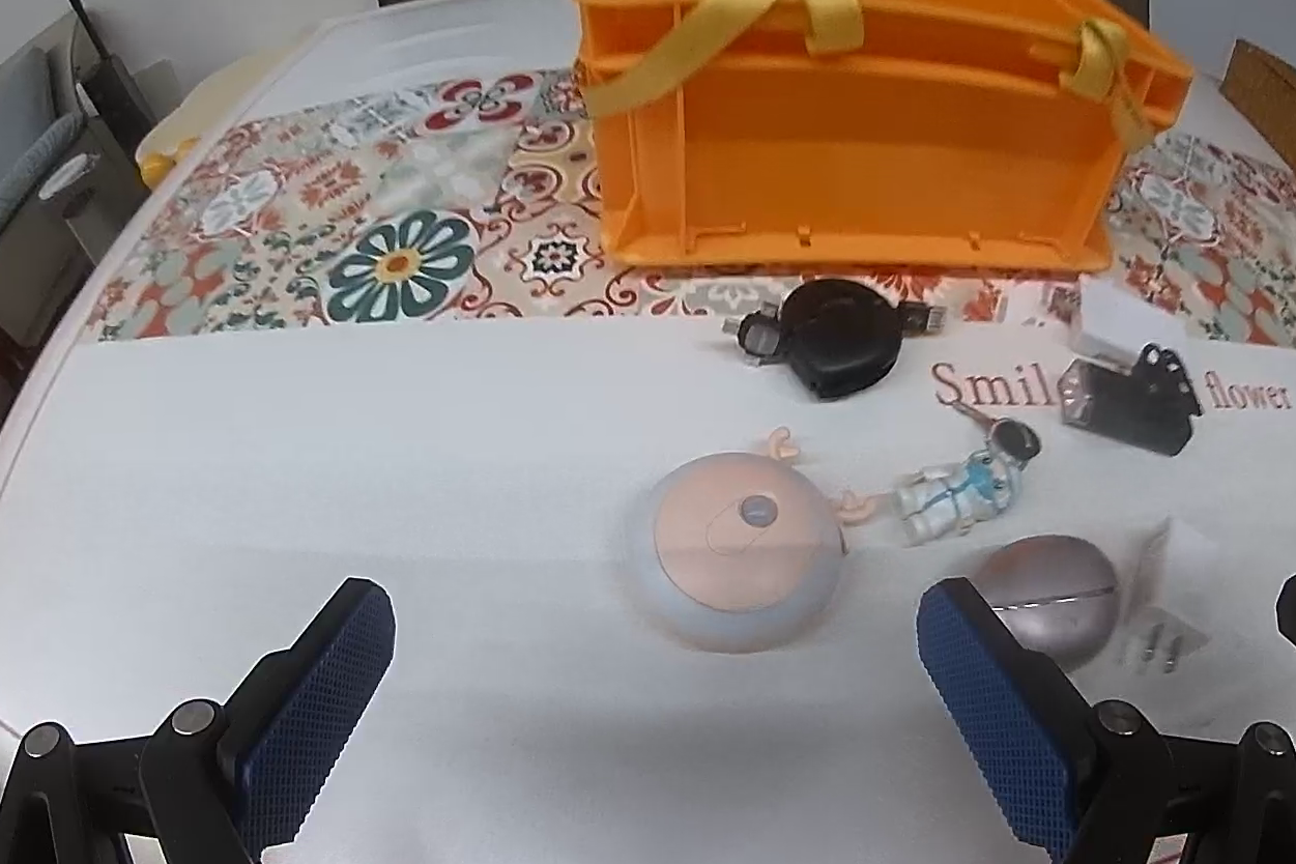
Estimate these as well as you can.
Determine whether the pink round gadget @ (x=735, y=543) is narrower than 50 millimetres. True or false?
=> false
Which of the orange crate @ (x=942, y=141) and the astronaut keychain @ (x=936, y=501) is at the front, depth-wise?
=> the astronaut keychain
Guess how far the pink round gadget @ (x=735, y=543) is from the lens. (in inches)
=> 7.7 inches
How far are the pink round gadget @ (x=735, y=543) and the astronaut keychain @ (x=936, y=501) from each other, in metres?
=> 0.082 metres
